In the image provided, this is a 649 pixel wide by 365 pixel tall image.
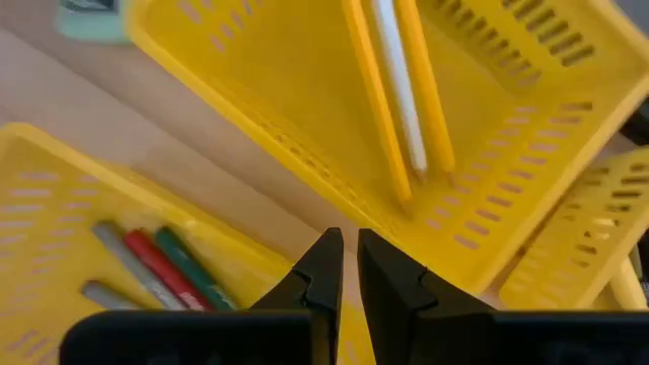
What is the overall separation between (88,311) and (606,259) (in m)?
0.229

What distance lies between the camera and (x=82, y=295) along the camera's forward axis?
0.162 m

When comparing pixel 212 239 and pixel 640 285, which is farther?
pixel 640 285

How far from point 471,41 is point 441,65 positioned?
0.058 feet

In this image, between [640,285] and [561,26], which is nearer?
[561,26]

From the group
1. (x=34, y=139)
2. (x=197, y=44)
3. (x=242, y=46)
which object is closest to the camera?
(x=34, y=139)

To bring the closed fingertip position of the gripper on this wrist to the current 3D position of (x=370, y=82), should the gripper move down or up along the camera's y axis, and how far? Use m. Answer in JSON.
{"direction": "up", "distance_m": 0.059}

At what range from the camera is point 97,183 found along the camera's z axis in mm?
147

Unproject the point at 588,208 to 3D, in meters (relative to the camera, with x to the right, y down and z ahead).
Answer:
(0.118, 0.011, 0.145)

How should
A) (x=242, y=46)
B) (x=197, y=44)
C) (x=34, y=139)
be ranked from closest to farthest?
(x=34, y=139) → (x=197, y=44) → (x=242, y=46)

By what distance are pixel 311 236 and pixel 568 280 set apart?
111mm

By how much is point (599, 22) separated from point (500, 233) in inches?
3.31

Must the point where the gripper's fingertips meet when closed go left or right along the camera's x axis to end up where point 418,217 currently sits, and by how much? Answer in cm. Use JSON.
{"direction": "right", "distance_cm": 3.6}

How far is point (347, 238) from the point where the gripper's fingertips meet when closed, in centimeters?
6.0

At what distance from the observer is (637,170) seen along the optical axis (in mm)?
138

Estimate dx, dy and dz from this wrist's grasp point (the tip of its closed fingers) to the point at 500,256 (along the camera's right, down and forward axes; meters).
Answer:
(0.051, 0.006, 0.004)

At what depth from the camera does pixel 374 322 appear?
0.292 feet

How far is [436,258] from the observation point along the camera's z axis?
13.5 centimetres

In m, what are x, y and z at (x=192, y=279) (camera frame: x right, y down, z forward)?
(-0.063, 0.046, 0.159)

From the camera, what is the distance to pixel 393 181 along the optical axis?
162mm

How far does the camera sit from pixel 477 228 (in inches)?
5.04

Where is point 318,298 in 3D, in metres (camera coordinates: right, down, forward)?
(-0.001, 0.022, 0.062)

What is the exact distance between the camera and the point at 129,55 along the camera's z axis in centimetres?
15.9

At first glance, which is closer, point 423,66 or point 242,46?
point 423,66

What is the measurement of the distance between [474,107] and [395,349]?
13.1 cm

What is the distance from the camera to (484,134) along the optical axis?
0.162 m

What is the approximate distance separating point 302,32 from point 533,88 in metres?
0.113
